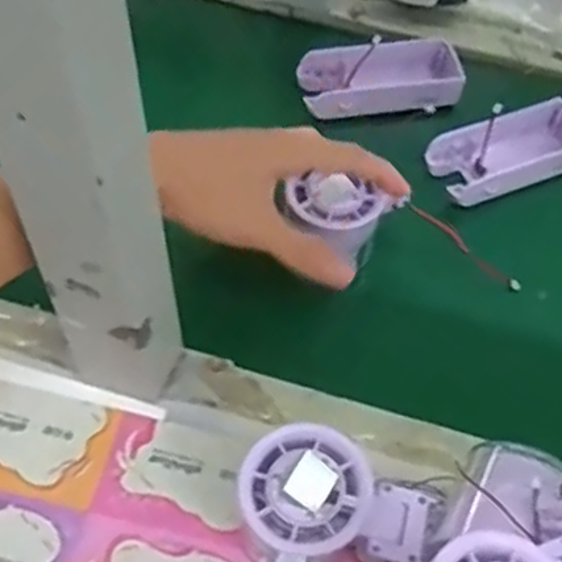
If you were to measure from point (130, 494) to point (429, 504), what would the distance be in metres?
0.144

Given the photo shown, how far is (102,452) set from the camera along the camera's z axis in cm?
42.1

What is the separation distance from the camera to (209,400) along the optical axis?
1.478ft

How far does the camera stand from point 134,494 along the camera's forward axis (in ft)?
1.350

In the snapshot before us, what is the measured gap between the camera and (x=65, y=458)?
419mm

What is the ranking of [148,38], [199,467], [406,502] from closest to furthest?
1. [406,502]
2. [199,467]
3. [148,38]

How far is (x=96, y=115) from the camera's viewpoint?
281 millimetres

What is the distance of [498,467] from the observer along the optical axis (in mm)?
381

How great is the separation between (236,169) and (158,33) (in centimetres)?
26.4

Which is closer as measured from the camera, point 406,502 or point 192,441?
point 406,502

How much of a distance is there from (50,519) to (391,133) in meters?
0.325

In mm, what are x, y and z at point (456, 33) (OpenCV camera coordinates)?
(131, -185, 638)

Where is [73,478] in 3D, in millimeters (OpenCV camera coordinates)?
(-102, 97, 414)

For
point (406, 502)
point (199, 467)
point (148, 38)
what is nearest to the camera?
point (406, 502)

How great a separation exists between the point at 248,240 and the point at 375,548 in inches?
6.34

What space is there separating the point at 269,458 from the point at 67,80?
7.27 inches

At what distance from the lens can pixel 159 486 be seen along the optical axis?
41.5 centimetres

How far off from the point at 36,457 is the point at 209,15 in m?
0.378

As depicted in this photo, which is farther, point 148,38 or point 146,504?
point 148,38

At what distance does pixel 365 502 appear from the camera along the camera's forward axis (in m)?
0.364

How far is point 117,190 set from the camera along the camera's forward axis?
0.312m

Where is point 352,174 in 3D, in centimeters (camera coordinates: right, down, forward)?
(4.0, -6.0, 48.1)

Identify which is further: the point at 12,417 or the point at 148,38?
the point at 148,38
